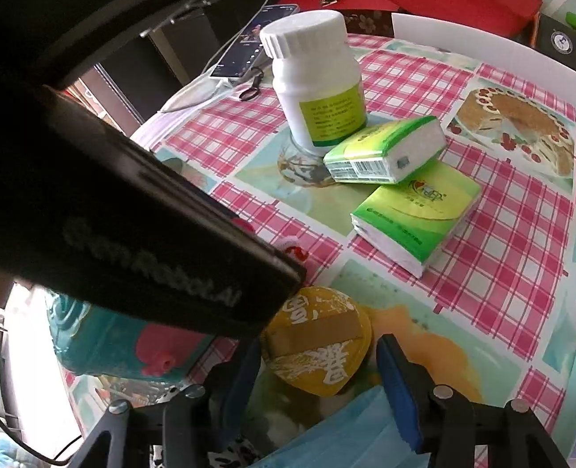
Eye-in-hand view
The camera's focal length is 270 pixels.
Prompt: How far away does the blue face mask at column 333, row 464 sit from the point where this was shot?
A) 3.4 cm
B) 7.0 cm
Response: B)

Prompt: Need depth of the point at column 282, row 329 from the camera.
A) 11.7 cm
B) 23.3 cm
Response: A)

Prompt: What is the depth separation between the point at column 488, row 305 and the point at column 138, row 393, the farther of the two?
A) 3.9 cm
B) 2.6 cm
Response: A)

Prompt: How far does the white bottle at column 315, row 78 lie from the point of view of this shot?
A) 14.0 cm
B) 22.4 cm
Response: A)

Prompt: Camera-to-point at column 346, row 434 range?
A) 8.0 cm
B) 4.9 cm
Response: A)

